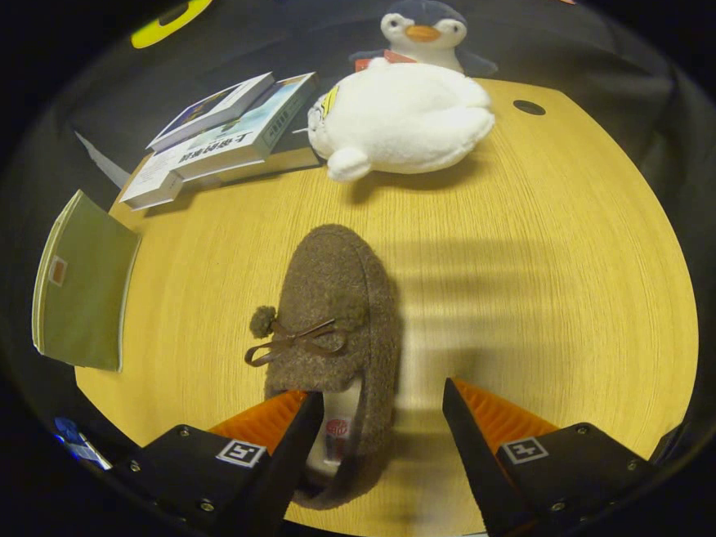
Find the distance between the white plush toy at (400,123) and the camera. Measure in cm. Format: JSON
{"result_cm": 19.3}
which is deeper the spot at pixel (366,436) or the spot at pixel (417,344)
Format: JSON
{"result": "spot at pixel (417,344)"}
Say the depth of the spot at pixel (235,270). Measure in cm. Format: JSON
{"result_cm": 28.1}
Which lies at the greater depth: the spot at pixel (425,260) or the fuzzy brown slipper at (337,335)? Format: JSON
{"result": "spot at pixel (425,260)"}
